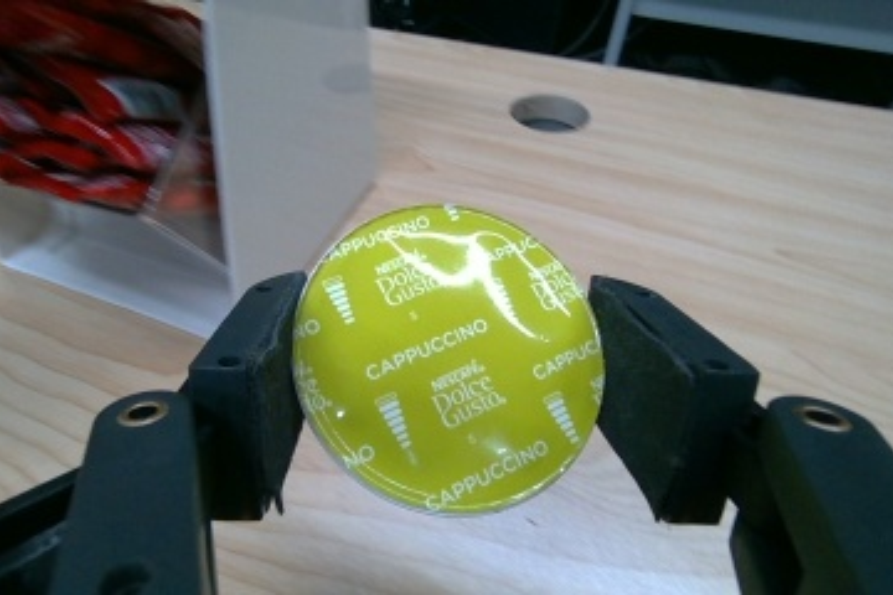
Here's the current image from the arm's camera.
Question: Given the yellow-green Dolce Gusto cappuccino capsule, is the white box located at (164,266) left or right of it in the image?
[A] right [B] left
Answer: [B] left

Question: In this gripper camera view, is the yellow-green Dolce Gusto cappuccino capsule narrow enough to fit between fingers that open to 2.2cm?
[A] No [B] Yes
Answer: [A] No

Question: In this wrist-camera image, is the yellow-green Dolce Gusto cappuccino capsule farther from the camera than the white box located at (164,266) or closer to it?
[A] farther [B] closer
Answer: [B] closer

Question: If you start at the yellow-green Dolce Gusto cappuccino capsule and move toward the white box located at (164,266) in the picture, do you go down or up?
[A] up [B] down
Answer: [A] up

